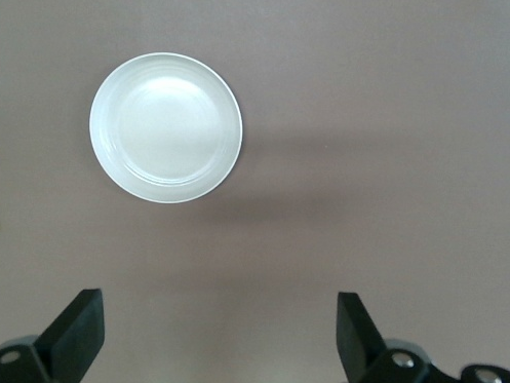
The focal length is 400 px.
To face the beige plate at pixel (165, 127) head-on, the hand should translate 99 millimetres to the left and 53 millimetres up.
The distance between the lens and the beige plate at pixel (165, 127) is 538 millimetres.
